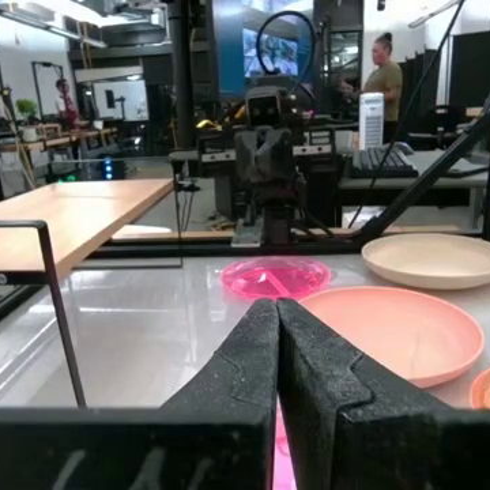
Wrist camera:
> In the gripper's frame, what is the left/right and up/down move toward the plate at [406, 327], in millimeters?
right by 179 millimeters, down by 195 millimeters
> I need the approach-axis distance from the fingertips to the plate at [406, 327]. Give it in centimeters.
33.7 centimeters
